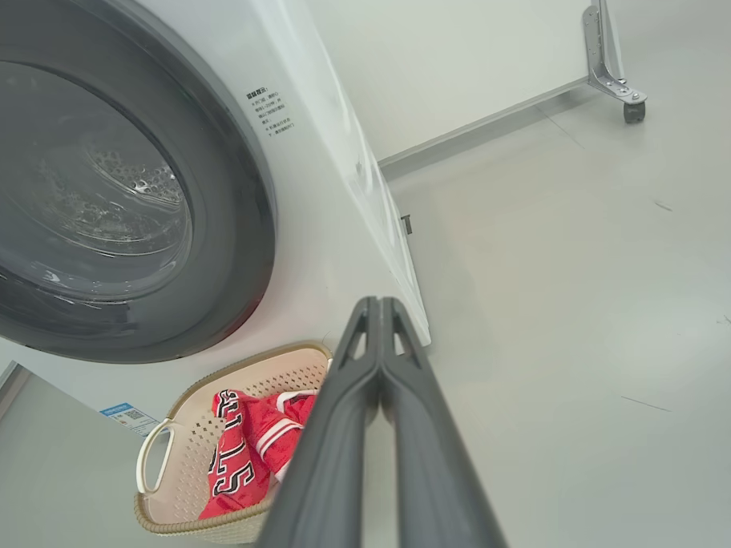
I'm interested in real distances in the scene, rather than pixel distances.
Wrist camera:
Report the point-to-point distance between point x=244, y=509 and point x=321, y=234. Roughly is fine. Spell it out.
Three hundred nineteen millimetres.
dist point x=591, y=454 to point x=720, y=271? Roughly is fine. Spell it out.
Three hundred twenty-one millimetres.
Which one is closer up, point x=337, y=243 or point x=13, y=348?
Point x=337, y=243.
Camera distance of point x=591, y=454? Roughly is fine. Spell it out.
Four hundred nineteen millimetres.
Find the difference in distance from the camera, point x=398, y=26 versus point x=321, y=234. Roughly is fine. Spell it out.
Three hundred ninety-three millimetres.
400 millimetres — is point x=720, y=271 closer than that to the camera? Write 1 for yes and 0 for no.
0
